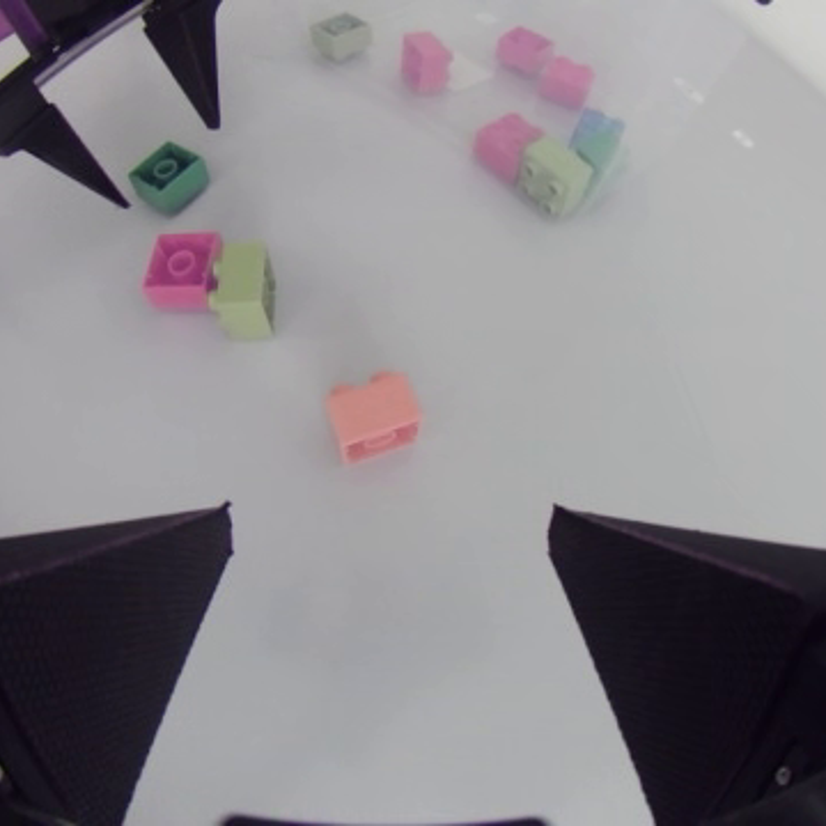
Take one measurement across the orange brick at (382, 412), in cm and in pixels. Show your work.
Physical size ~ 3.2 cm
Edge pixels: (333, 428), (416, 402)
Apparent size = sqrt((416 - 333)**2 + (428 - 402)**2) = 87 px
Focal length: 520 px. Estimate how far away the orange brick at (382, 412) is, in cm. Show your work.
Depth = focal length * physical size / apparent size = 520 * 3.2 / 87 = 19.1 cm
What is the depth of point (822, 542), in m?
0.199
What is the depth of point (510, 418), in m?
0.219
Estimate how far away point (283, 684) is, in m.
0.173
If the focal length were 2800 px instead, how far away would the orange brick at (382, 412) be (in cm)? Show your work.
Depth = focal length * physical size / apparent size = 2800 * 3.2 / 87 = 103.0 cm
